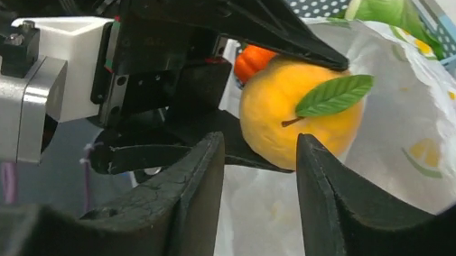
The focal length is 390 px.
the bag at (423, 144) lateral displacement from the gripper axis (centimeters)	right by 18.4
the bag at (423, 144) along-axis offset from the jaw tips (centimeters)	16.4
